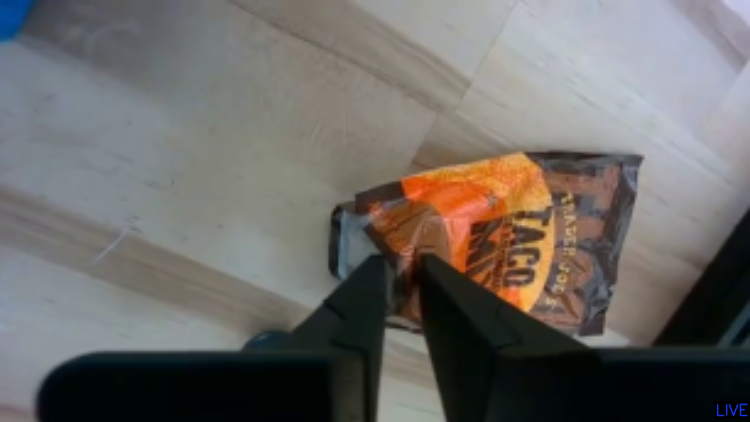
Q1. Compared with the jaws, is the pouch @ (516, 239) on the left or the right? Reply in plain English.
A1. Right!

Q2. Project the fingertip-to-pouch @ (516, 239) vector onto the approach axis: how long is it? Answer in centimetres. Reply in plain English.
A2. About 2 cm, forward only.

